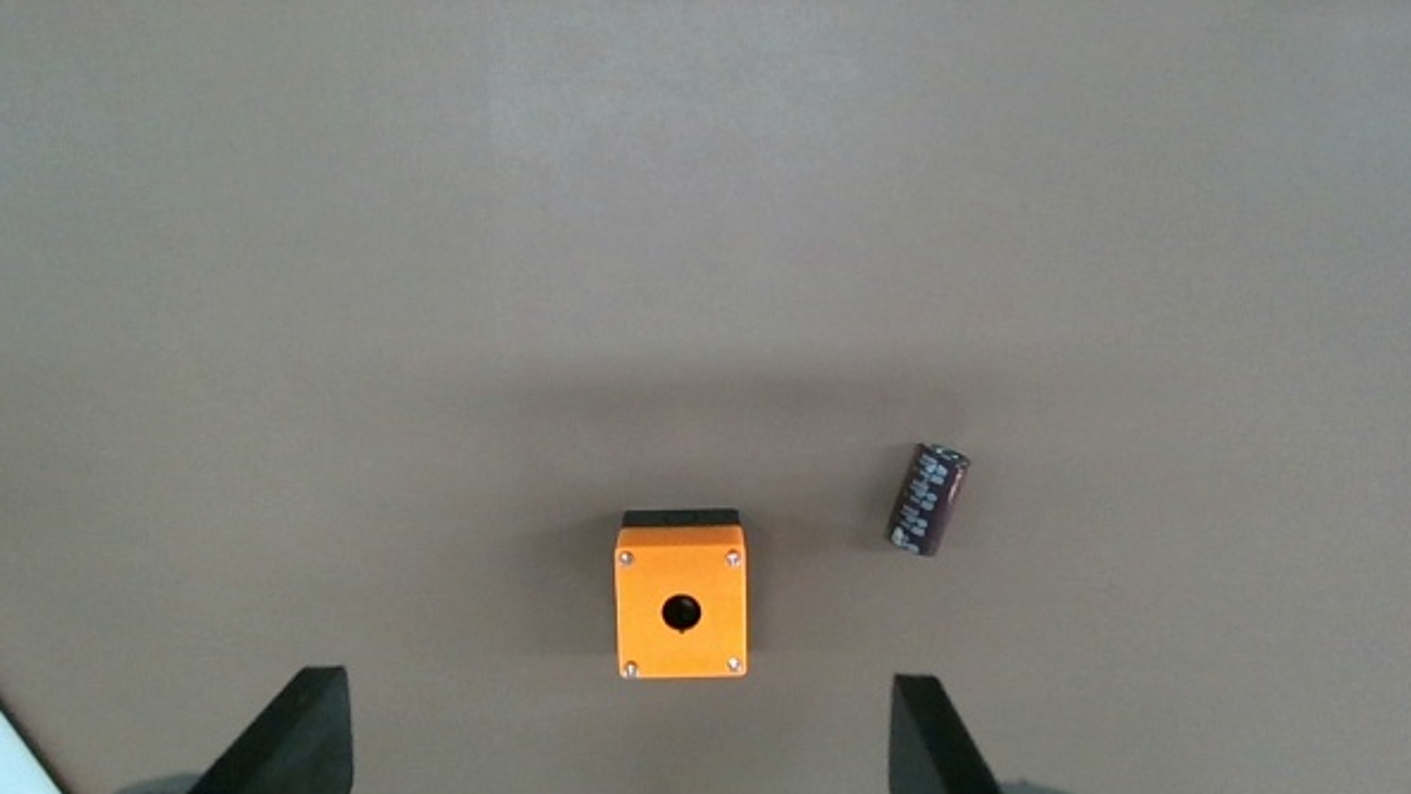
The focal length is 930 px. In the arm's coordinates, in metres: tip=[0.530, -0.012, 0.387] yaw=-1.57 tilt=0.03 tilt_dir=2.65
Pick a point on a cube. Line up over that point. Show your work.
Cube: pixel (680, 609)
Spot straight below the gripper: (673, 371)
Offset right in the picture ≈ 0.003 m
Offset up in the picture ≈ -0.129 m
Picture right, in the arm's axes = (cos(yaw), sin(yaw)) = (cos(-1.57), sin(-1.57)) = (0.001, -1.000)
Picture up, in the arm's axes = (-sin(yaw), cos(yaw)) = (1.000, 0.001)
Move = offset right × picture right + offset up × picture up = 0.003 × (0.001, -1.000) + (-0.129) × (1.000, 0.001) = (-0.129, -0.003) m
Goal = tip + move = (0.530, -0.012) + (-0.129, -0.003) = (0.401, -0.015) m
Length of the move = √((-0.129)² + (-0.003)²) = 0.129 m
Lined up before moving (within 0.02 m)? 0.129 ≥ 0.02, so no
